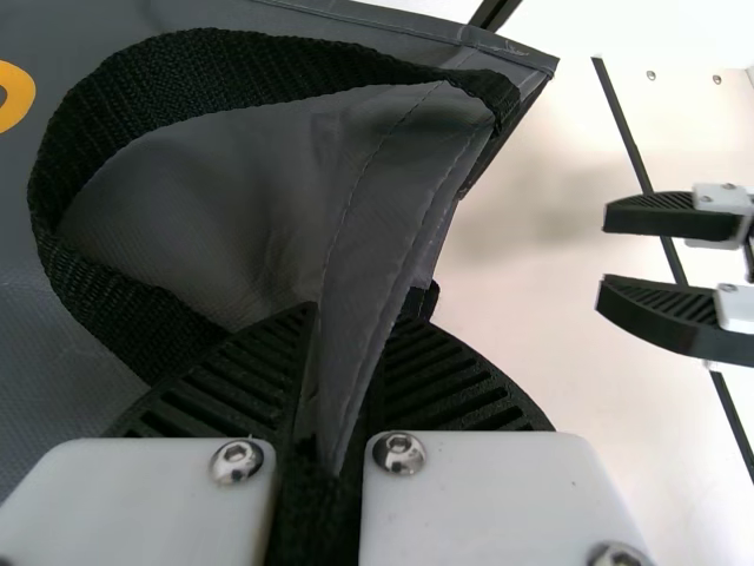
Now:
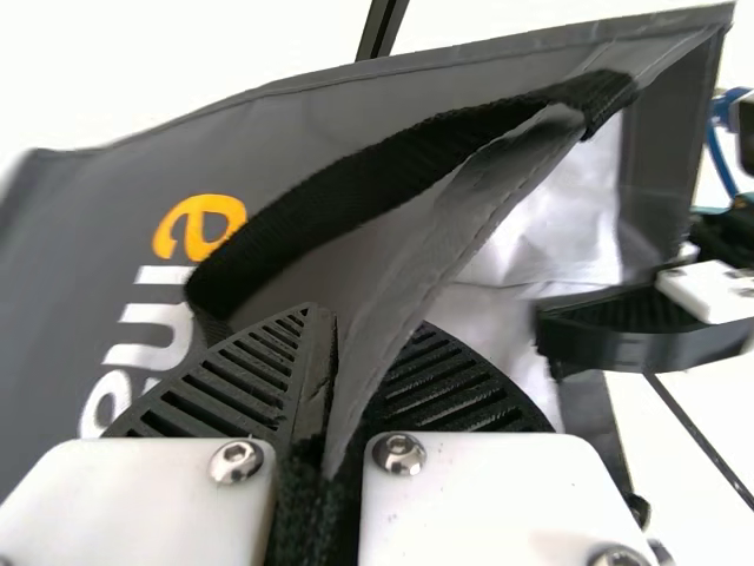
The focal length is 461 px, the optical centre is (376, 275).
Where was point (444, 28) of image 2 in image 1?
out of view
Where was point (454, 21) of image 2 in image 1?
out of view
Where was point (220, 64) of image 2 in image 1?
out of view
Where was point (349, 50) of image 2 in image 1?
out of view
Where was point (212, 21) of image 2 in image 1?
out of view
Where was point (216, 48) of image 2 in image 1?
out of view
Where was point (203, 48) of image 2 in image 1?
out of view
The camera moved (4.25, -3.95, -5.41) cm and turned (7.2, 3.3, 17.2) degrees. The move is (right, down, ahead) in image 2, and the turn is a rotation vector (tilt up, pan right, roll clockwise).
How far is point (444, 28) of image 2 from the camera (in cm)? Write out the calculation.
Match in image 1: out of view, so can't triangulate
Estimated depth ≈ 45.6 cm
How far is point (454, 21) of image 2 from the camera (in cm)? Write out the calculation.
Match in image 1: out of view, so can't triangulate
Estimated depth ≈ 45.4 cm
